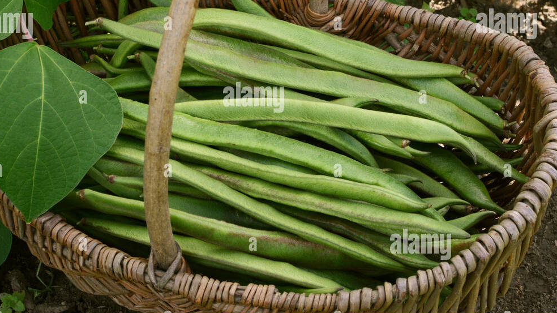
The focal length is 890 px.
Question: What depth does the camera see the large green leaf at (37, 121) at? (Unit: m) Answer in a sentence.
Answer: The large green leaf at (37, 121) has a depth from the camera of 0.51 m.

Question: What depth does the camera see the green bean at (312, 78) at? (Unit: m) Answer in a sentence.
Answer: The green bean at (312, 78) has a depth from the camera of 0.56 m.

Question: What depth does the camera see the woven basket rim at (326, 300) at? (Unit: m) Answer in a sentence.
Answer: The woven basket rim at (326, 300) has a depth from the camera of 0.46 m.

